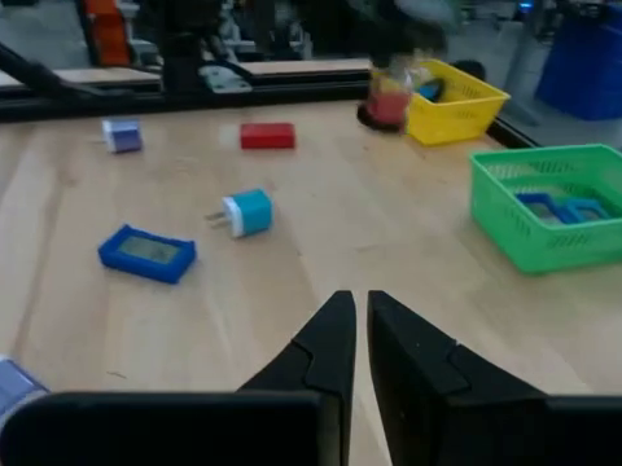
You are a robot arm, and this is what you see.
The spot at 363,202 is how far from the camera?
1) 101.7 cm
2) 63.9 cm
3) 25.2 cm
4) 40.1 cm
4

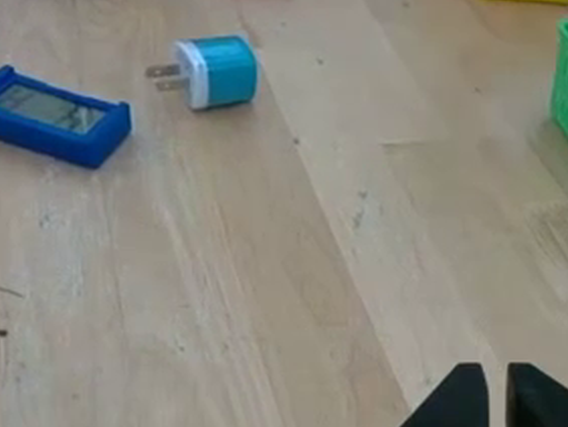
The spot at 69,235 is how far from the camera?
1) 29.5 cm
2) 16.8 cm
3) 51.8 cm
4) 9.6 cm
1

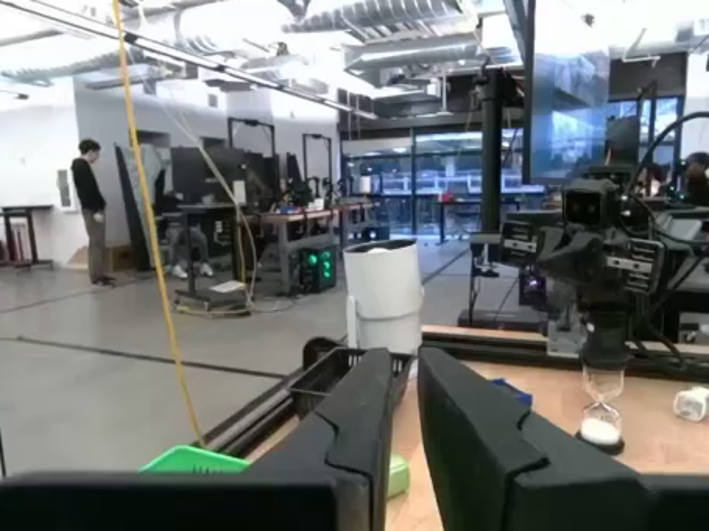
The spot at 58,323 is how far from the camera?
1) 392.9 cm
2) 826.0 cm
1

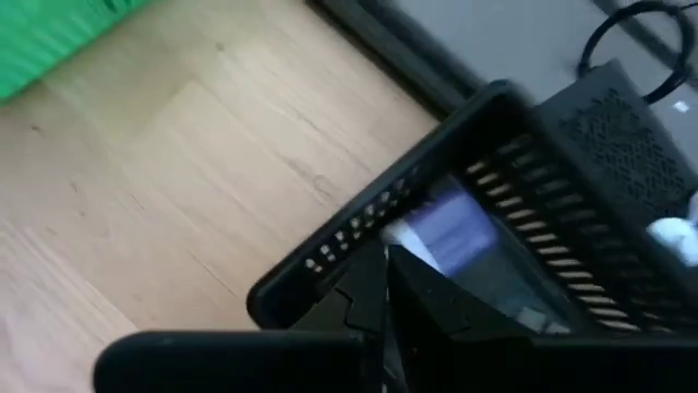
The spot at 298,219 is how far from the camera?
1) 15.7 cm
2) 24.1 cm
1

